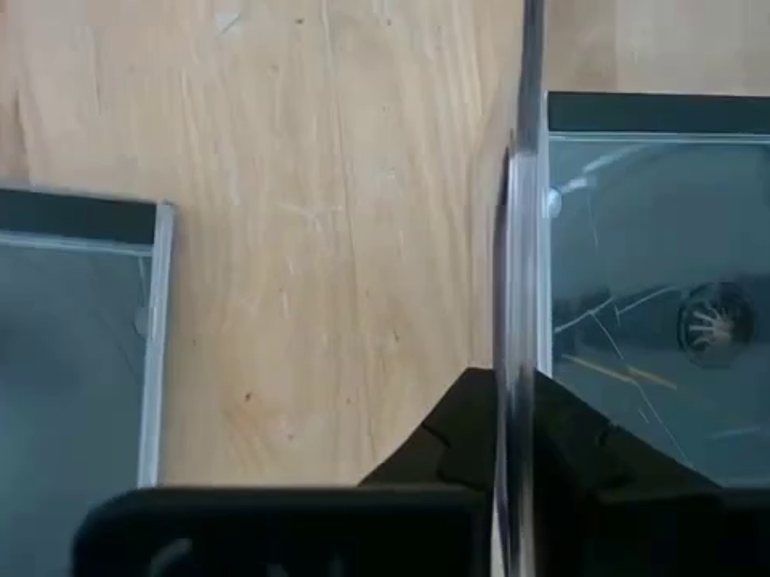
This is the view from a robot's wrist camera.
how far left-right is the dark jewel case @ (x=37, y=338) relative to the hand
Report lengths in inches.
5.1 in left, more or less.
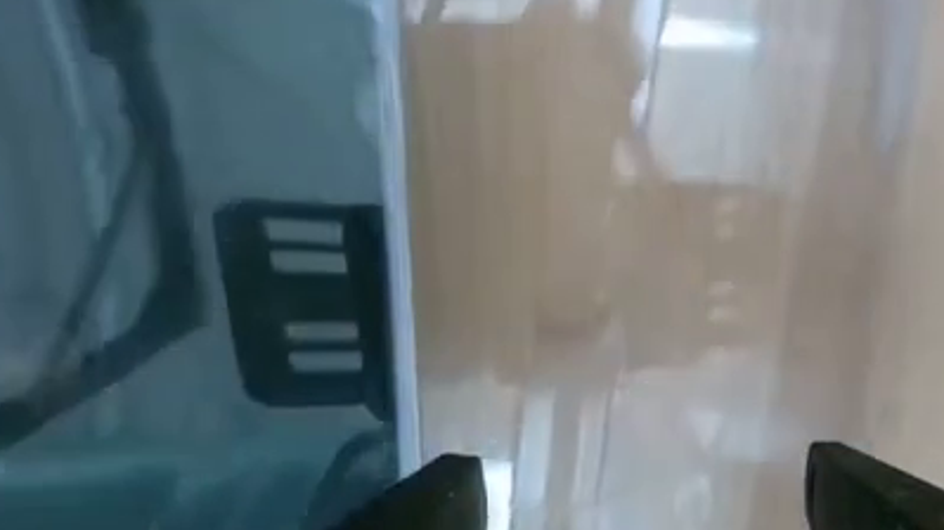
how far left-right is the dark case @ (x=76, y=266) relative to the hand
Report lengths in inches.
3.8 in left, more or less.
